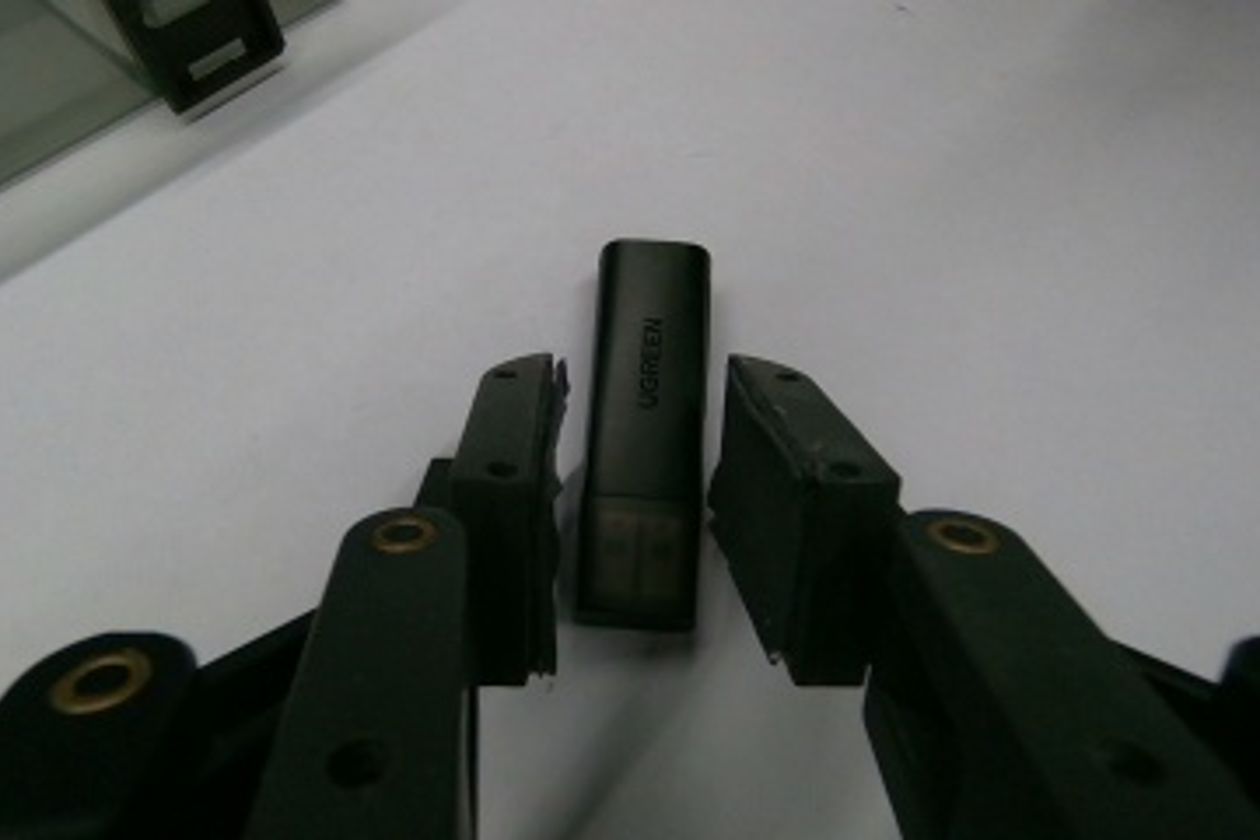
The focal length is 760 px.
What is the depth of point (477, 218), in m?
0.140
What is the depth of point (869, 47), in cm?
16.6
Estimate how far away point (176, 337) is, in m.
0.126
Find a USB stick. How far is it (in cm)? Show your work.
Position in the image: (642, 481)
Opposite edges: (588, 431), (700, 438)
Size in pixels = √((700 - 588)² + (438 - 431)²) = 112 px
Real size ≈ 1.6 cm
Depth = focal length · real size / size in pixels = 760 · 1.6 / 112 = 10.9 cm
